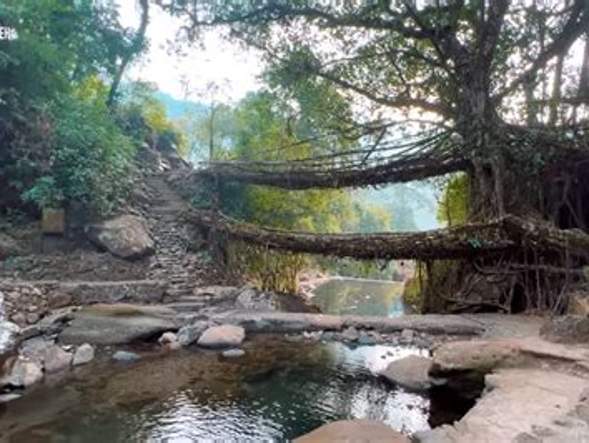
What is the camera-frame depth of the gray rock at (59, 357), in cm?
509.0
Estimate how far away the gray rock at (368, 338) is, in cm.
639.6
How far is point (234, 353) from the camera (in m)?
5.715
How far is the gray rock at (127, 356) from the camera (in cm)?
543.8
